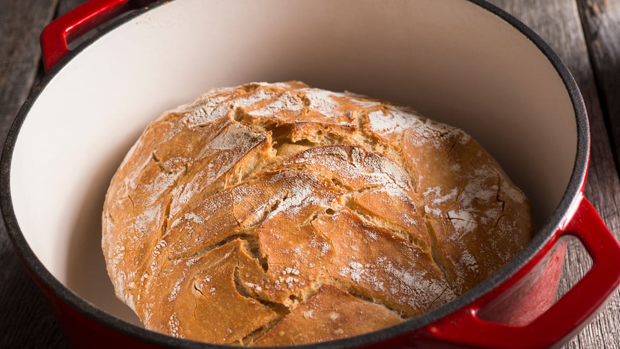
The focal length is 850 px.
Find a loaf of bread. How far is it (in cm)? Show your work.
Pixel: (304, 218)
Endpoints: (102, 224), (530, 208)
Size in pixels = √((530 − 102)² + (224 − 208)²) = 428 px
Physical size ≈ 21.0 cm
Distance = focal length × physical size / size in pixels = 850 × 21.0 / 428 = 41.7 cm
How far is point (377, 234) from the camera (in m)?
0.40
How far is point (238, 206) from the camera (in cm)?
41.3
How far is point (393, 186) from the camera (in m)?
0.42
